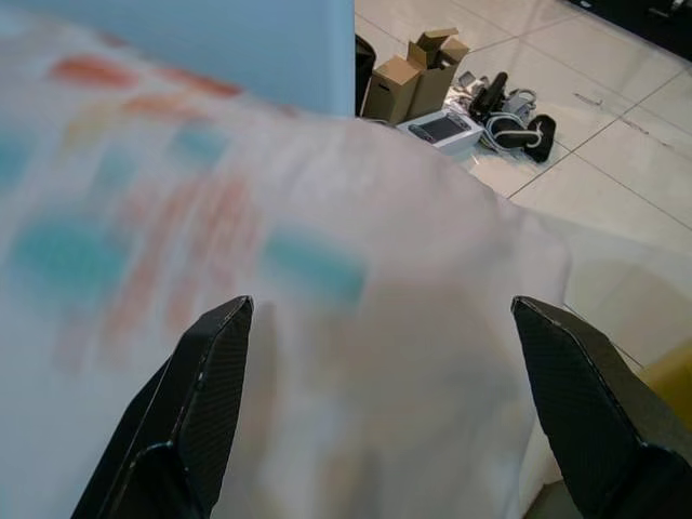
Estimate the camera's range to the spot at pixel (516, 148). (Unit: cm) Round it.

Its depth is about 101cm.

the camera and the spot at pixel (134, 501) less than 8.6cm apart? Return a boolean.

true

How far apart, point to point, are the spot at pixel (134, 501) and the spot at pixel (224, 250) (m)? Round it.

About 0.10m apart.

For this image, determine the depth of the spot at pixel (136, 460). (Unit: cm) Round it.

Around 6cm.

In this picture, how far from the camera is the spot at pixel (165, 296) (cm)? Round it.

The depth is 14cm.

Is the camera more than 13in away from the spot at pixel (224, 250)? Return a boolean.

false

